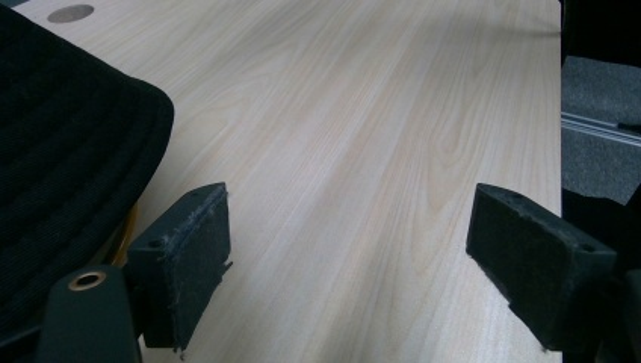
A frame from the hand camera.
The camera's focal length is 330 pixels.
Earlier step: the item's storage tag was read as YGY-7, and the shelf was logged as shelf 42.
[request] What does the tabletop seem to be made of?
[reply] Light wood or wood laminate.
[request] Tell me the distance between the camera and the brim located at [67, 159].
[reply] It's 0.098 meters away.
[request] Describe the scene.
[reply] A pale, wood-grained table fills most of the view, with two dark gripper fingers reaching in from the lower left and lower right. A black fabric item with curved stitching, which looks like part of a hat, is at the left edge. Grey flooring shows past the table's edge on the right.
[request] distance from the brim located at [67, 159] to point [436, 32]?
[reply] I get 0.337 meters.
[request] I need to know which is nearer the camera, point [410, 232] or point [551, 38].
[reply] Going with point [410, 232].
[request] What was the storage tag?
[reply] YGY-7
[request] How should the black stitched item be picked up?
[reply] Pinch its edge gently so the fabric isn't crushed or bent out of shape.
